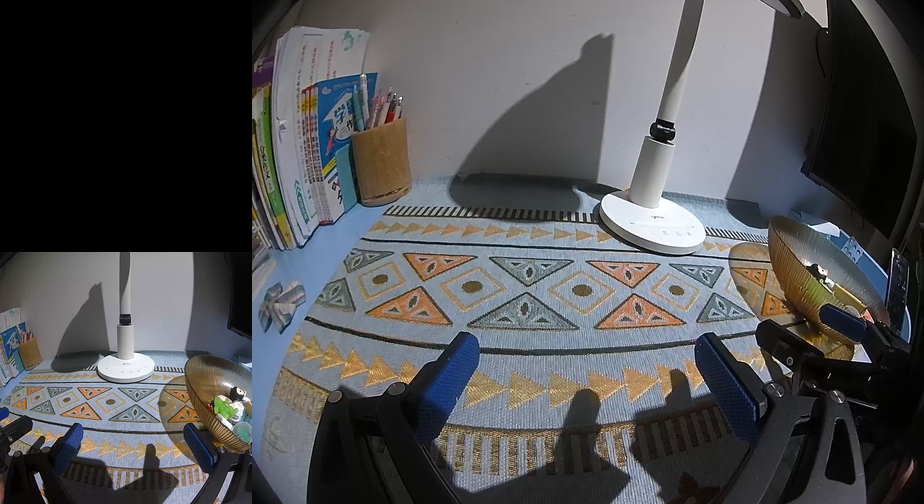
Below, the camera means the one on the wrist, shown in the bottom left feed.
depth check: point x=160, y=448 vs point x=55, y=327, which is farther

point x=55, y=327

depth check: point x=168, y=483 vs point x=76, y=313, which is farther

point x=76, y=313

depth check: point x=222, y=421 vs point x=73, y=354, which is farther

point x=73, y=354

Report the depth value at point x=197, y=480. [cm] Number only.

8.9

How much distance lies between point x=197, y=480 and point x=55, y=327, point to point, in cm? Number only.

57.5

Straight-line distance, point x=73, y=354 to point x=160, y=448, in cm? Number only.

42.9

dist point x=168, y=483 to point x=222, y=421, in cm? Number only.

11.1

